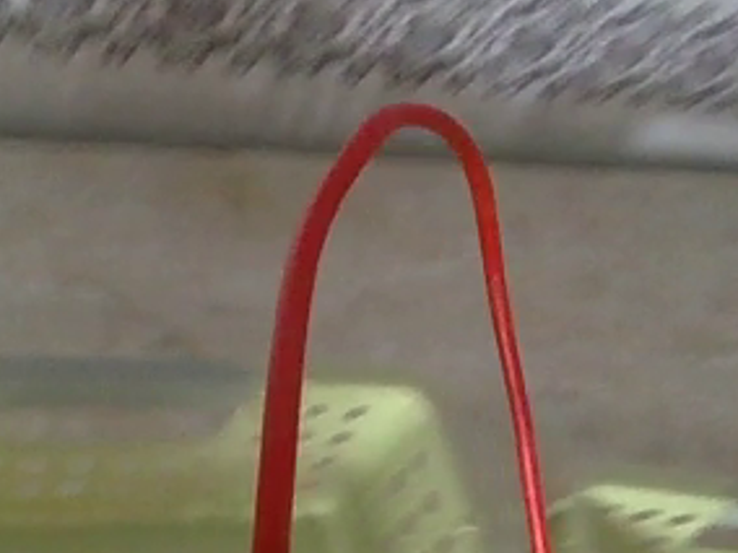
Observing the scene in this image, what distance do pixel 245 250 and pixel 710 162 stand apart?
0.34 metres

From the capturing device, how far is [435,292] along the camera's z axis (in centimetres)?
49.2

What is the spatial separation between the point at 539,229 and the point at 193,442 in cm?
27.2

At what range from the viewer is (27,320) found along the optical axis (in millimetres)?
398

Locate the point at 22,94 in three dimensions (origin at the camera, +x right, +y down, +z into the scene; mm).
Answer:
(-160, -84, 456)

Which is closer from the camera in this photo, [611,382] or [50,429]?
[50,429]

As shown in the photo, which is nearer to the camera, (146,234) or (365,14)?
(146,234)

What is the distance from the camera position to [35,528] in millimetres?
345

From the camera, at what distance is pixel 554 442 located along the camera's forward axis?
0.46 metres

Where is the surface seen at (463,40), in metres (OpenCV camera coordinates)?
(0.046, -0.118, 0.515)

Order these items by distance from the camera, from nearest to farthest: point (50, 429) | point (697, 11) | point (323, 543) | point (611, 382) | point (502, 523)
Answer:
point (50, 429)
point (323, 543)
point (502, 523)
point (611, 382)
point (697, 11)

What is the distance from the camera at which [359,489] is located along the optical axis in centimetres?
37.1

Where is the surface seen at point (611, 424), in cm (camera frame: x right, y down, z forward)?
(11.0, 6.7, 48.2)

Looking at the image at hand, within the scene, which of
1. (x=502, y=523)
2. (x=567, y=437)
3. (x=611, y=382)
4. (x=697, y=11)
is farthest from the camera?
(x=697, y=11)

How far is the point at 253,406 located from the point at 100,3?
0.679 ft

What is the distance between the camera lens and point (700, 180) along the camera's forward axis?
0.63 meters

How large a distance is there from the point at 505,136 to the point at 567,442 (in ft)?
0.63

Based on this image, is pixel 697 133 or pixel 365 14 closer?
pixel 365 14

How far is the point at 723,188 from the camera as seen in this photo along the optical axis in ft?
2.09

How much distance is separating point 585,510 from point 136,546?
6.06 inches

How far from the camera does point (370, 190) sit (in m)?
0.52

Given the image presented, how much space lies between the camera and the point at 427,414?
0.34 m

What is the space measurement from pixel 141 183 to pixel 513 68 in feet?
0.68
